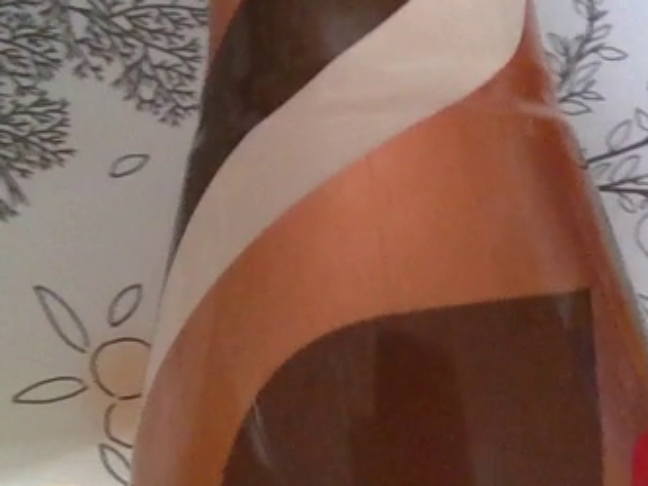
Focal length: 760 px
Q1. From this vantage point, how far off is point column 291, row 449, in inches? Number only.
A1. 2.6

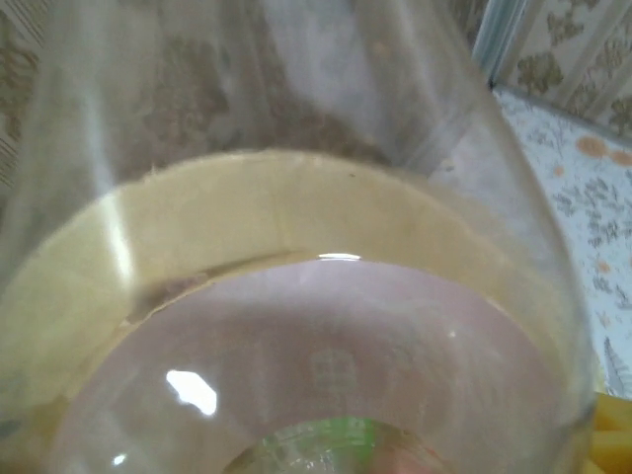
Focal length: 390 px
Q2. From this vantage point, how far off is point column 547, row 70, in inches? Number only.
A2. 22.1

